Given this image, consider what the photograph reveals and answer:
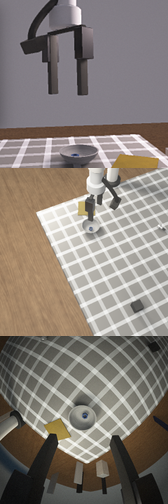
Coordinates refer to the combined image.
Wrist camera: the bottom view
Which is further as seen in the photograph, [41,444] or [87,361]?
[41,444]

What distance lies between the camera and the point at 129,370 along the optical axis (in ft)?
0.54

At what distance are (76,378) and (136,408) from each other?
21.8cm

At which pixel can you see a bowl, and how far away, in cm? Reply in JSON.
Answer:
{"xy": [79, 421], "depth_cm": 24.0}

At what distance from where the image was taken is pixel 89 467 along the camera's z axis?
1.91 metres

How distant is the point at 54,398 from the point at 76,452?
24.0cm

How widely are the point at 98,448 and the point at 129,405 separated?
0.21m

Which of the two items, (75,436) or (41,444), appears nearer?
(75,436)

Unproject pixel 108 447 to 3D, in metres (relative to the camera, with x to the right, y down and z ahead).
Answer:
(0.103, 0.116, 0.291)

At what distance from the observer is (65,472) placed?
218.6 cm

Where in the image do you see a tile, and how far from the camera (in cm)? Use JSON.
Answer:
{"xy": [57, 429], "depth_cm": 26.0}

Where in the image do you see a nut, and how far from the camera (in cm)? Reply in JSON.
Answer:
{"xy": [84, 417], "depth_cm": 22.9}

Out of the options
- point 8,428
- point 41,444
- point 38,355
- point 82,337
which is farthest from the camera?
point 41,444

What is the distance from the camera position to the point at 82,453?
0.31 m

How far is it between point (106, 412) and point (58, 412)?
15.4 centimetres

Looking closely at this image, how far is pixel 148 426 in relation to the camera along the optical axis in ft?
4.10

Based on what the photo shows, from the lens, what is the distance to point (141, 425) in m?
1.26

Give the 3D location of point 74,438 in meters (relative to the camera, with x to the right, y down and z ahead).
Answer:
(-0.037, 0.071, 0.278)

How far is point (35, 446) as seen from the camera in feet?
5.52

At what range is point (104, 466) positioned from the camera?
1558 millimetres
